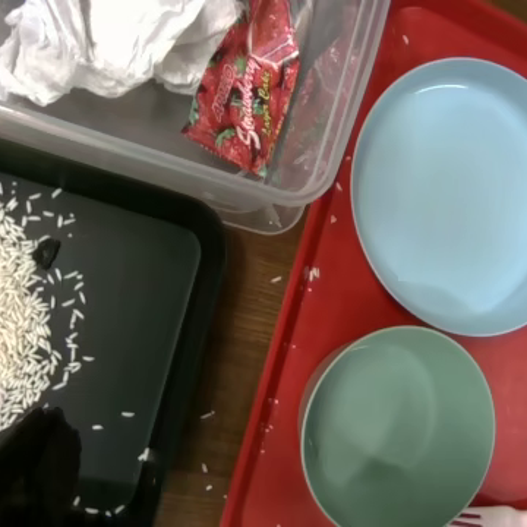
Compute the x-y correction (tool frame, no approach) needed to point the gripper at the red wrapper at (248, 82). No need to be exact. Left by 3 cm / up by 5 cm
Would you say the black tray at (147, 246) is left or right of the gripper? Left
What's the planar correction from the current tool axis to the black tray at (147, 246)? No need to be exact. Left by 9 cm / down by 4 cm
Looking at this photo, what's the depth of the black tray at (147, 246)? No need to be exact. 27 cm
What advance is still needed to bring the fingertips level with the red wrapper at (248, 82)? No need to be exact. 22 cm
